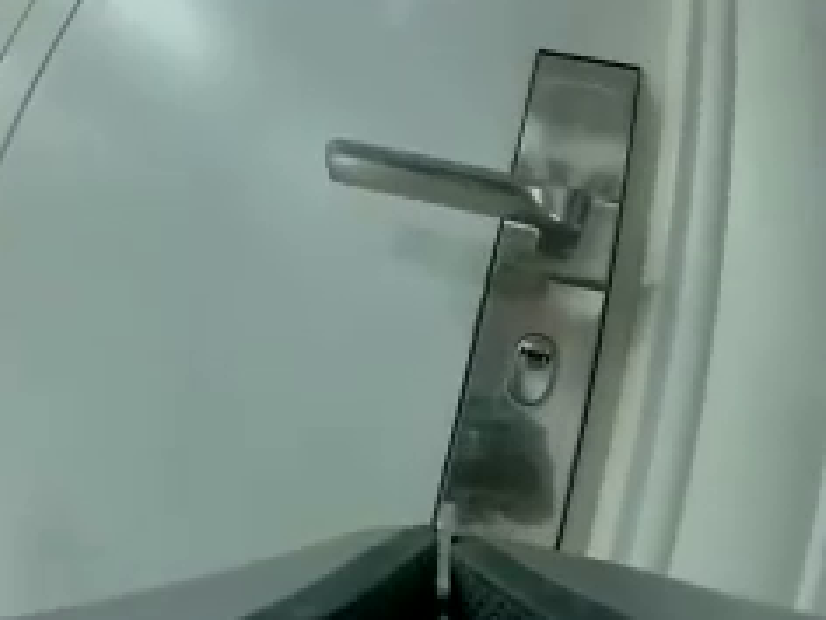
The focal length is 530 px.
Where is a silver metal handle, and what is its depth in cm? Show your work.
Location: (551, 208)
Opposite edges: (332, 144), (581, 226)
Apparent size = √((581 - 332)² + (226 - 144)²) = 262 px
Physical size ≈ 13.0 cm
Distance = focal length × physical size / apparent size = 530 × 13.0 / 262 = 26.3 cm
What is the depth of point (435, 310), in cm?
30.6
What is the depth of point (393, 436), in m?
0.289
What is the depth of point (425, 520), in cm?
27.5
